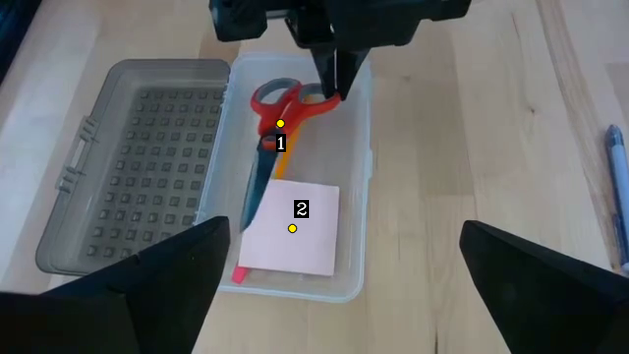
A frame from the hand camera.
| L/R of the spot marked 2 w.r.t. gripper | Left. |
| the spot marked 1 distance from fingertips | 6 inches. |
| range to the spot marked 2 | 10 inches. |
